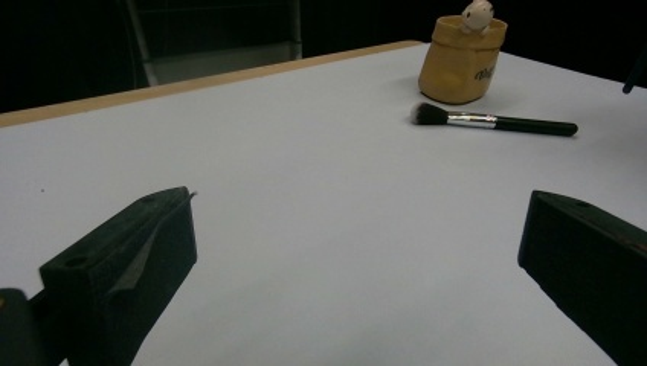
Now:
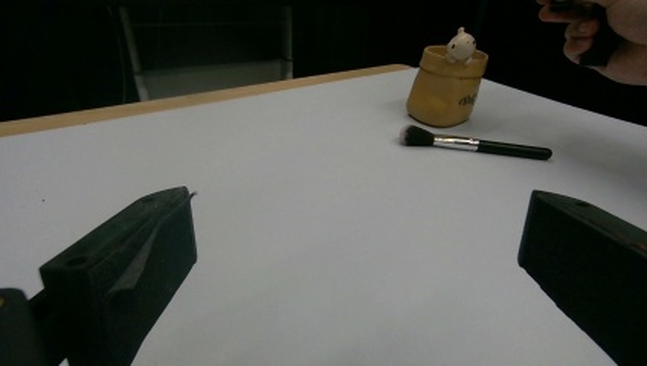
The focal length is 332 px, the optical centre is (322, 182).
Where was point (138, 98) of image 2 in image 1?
[148, 86]
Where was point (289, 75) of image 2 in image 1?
[298, 57]
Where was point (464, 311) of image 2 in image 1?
[481, 302]
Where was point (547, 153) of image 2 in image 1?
[571, 128]
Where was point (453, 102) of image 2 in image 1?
[469, 77]
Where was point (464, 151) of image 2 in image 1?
[481, 129]
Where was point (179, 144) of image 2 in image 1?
[181, 129]
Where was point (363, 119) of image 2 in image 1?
[373, 98]
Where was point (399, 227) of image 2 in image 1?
[410, 212]
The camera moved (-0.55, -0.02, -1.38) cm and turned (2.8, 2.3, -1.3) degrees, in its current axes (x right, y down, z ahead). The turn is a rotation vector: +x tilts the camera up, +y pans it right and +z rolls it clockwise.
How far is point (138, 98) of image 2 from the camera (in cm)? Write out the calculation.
In image 1: (148, 86)
Lens distortion: small
Without the rotation = (148, 86) rotated by (-2.8, -2.3, 1.3) degrees = (135, 97)
Shift in x = 135 − 138 = -3 px, too small to triangulate
Depth ≈ 150.7 cm
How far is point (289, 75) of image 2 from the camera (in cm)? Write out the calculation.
In image 1: (298, 57)
Lens distortion: small
Without the rotation = (298, 57) rotated by (-2.8, -2.3, 1.3) degrees = (288, 74)
Shift in x = 288 − 289 = -1 px, too small to triangulate
Depth ≈ 182.6 cm
